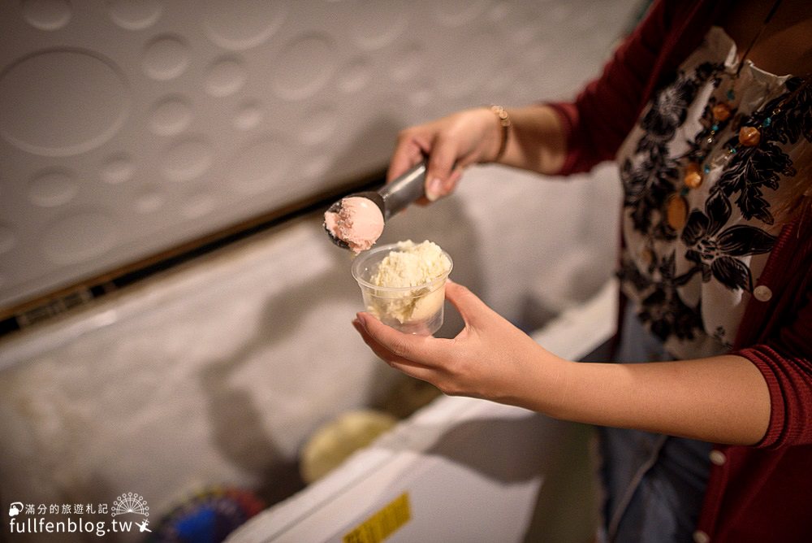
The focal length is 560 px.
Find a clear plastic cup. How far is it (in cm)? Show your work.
Pixel: (401, 298)
Edge pixels: (352, 263), (442, 323)
Apparent size = sqrt((442 - 352)^2 + (323 - 263)^2) = 108 px
Actual size: about 7.6 cm
Distance = focal length * actual size / apparent size = 560 * 7.6 / 108 = 39.4 cm
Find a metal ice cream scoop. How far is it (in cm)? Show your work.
Pixel: (388, 197)
Edge pixels: (326, 231), (425, 176)
Apparent size = sqrt((425 - 326)^2 + (231 - 176)^2) = 113 px
Actual size: about 9.1 cm
Distance = focal length * actual size / apparent size = 560 * 9.1 / 113 = 45.1 cm
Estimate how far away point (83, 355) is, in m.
0.588
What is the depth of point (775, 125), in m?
0.355
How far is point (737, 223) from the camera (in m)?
0.371
